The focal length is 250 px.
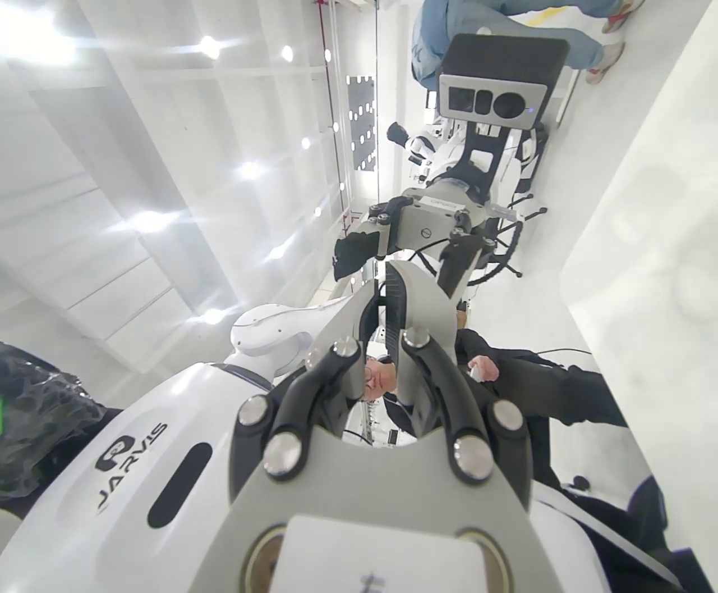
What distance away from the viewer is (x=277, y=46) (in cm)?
417.2

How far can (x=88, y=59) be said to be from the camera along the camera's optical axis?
7.872 ft

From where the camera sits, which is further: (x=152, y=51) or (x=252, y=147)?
(x=252, y=147)

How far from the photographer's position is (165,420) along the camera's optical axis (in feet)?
0.971

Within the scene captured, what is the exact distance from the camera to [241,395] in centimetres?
35.2

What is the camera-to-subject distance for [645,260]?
0.302m

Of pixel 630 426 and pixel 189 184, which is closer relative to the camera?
pixel 630 426

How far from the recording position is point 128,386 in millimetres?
3330

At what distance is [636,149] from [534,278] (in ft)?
6.688

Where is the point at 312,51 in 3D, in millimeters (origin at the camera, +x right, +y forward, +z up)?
(-1322, 4841, 4359)

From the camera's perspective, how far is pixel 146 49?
2.748 meters

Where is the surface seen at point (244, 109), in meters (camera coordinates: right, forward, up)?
(-2.076, 3.828, 2.565)

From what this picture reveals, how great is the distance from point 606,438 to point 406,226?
1.533 m

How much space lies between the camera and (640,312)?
0.300 meters

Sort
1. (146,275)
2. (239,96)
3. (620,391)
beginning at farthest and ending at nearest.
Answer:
(239,96), (146,275), (620,391)

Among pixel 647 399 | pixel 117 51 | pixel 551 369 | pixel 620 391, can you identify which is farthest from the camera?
pixel 117 51

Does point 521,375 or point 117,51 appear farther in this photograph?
point 117,51

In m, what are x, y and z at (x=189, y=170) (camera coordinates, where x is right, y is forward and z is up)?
(-2.526, 3.314, 1.418)

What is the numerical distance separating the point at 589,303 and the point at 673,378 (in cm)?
16.0

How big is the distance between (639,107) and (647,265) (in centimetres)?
161.9

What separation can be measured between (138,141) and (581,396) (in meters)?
4.421

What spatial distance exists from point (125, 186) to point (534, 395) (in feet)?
13.782

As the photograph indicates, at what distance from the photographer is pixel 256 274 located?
177.63 inches
